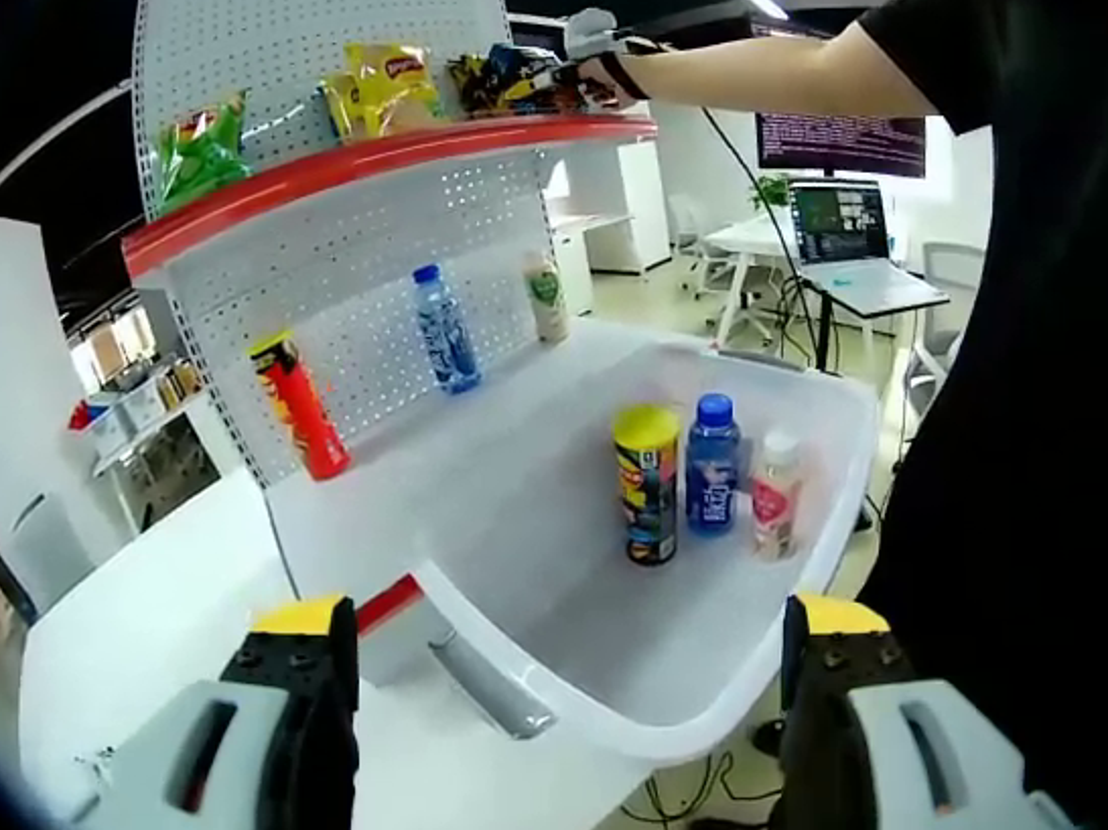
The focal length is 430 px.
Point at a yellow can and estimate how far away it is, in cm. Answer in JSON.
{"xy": [648, 483], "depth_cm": 43.9}
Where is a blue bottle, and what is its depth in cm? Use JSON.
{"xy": [713, 463], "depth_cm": 46.0}
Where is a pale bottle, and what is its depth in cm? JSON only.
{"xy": [548, 295], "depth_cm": 75.4}
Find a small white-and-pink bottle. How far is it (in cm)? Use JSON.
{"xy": [776, 496], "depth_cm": 42.2}
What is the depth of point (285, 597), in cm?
54.2
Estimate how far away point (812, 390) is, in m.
0.41
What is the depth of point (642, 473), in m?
0.43
